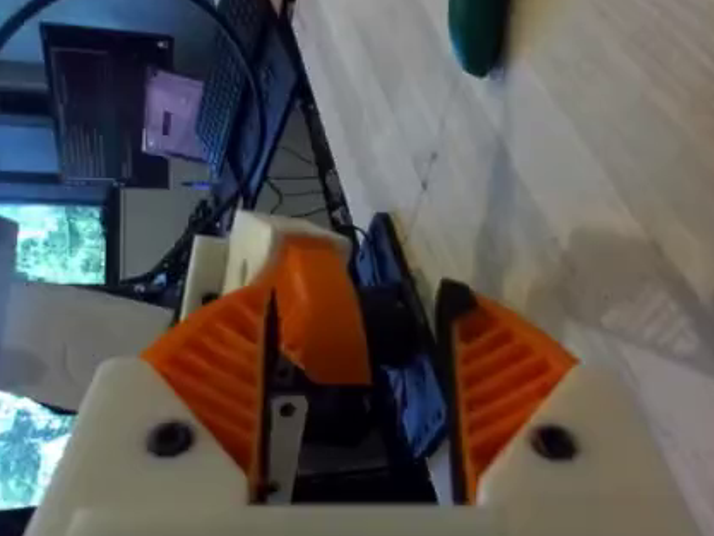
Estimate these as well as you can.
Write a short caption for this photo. Gripper with orange pads above a table
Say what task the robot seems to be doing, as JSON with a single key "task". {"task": "holding or moving an orange object with the gripper"}
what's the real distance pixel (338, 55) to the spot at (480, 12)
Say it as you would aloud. thirty-three centimetres
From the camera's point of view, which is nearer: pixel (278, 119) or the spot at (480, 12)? the spot at (480, 12)
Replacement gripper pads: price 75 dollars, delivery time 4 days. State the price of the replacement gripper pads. 75 dollars
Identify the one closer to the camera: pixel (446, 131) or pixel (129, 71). pixel (446, 131)
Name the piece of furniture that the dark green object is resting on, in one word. table
